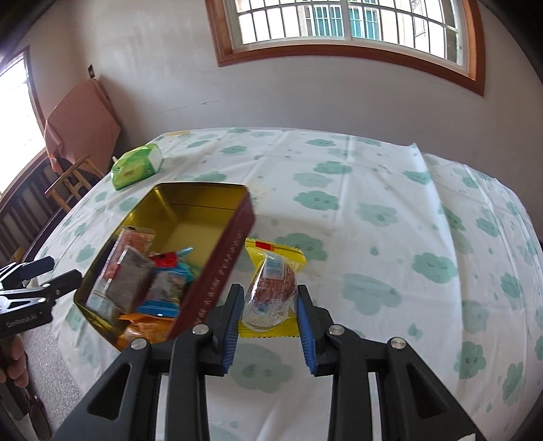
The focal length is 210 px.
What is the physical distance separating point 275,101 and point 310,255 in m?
1.125

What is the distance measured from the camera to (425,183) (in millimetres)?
302

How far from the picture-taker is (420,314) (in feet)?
0.542

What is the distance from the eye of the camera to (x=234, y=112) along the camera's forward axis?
1183 millimetres

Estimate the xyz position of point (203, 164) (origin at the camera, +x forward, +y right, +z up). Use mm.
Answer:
(433, -142, 158)

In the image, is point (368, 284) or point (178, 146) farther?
point (178, 146)

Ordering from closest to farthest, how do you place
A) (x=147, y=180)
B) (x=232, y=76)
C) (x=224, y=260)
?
(x=224, y=260), (x=147, y=180), (x=232, y=76)

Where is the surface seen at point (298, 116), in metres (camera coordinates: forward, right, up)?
(1.050, 0.180, 0.678)

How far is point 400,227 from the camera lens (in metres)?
0.245

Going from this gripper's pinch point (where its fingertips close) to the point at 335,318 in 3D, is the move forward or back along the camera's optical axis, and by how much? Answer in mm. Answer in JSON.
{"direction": "forward", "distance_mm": 56}

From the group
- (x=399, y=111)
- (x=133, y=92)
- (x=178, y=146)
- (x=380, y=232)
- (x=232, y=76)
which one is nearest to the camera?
(x=380, y=232)

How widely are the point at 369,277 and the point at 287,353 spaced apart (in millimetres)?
119

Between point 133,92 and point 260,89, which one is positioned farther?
point 133,92

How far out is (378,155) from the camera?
37.7 centimetres

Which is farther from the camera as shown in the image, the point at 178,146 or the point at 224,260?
the point at 178,146

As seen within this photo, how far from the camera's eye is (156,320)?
0.156m

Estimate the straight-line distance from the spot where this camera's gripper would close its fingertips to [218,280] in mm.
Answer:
94

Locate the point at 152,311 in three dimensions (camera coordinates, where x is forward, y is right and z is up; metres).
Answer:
(0.159, -0.104, -0.070)

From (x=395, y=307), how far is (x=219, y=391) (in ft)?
0.630

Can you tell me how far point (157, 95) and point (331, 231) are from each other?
181.2 centimetres

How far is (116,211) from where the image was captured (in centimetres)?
37.1

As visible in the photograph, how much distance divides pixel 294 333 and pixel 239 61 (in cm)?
135.0

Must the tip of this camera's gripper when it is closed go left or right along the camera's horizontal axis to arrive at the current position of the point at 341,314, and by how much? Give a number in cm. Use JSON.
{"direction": "right", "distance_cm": 7.2}

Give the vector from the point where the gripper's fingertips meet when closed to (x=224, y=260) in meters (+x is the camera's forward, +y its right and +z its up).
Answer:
(0.086, -0.046, 0.009)

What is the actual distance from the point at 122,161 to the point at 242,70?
974mm

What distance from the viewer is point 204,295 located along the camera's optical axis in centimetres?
18.6

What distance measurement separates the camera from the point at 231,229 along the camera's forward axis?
22.3 cm
